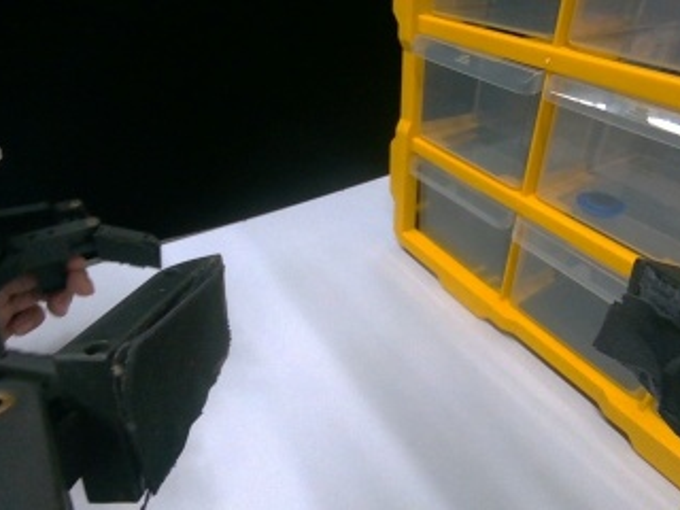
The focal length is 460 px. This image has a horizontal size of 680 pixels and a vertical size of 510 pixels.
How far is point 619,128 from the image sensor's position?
0.768 feet

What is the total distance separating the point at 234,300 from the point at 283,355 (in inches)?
3.26

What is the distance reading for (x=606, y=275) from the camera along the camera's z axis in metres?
0.259

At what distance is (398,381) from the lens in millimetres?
337

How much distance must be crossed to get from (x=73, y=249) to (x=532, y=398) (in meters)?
0.319

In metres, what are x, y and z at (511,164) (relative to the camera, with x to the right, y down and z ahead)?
(0.117, -0.061, 0.306)

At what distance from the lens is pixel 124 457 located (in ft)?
0.220

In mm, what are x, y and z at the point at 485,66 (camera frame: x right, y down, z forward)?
(93, -120, 286)

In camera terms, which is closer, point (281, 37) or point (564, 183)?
point (564, 183)

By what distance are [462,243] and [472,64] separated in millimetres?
149

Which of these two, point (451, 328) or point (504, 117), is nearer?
point (504, 117)

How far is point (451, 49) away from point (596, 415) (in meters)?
0.269

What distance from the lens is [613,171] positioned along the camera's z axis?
24.5cm

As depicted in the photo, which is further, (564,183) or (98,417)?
(564,183)

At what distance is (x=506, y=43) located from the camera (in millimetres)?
272

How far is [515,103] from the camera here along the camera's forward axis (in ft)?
0.944

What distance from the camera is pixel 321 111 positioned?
79.6 centimetres

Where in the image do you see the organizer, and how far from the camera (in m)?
[519,264], 0.332 m
